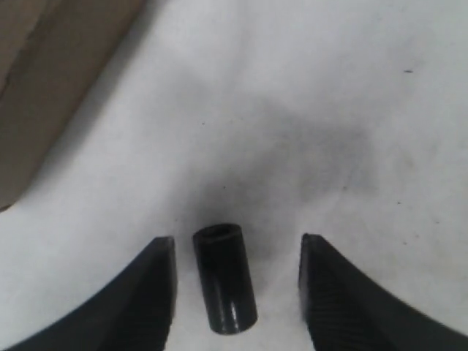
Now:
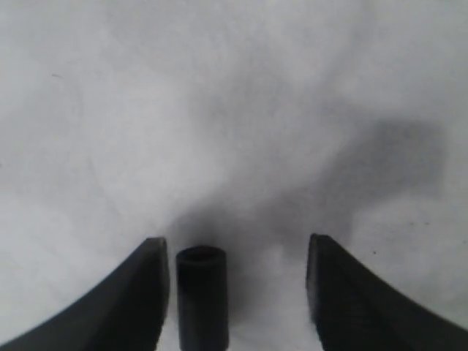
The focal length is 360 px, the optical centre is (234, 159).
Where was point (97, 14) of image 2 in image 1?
out of view
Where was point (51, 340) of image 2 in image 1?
on the gripper
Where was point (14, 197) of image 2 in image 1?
out of view
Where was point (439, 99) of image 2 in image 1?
[61, 297]
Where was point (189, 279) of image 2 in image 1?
moved
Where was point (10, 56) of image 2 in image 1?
out of view
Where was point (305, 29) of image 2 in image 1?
out of view
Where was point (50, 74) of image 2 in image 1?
out of view
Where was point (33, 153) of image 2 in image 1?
out of view
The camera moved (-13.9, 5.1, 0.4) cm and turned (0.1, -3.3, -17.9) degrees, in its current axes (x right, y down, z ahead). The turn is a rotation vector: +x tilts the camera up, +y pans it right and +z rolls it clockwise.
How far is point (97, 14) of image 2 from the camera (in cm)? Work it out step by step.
Same point in image 1: out of view, so can't triangulate
Depth ≈ 12.6 cm
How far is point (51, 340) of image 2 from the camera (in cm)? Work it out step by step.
Same point in image 1: it moves with the camera, so can't triangulate
Depth ≈ 6.4 cm
